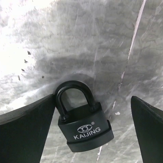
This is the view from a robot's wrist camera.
Compared with the fingertips, the black padlock at 83,127 sits off to the side by 10mm left.
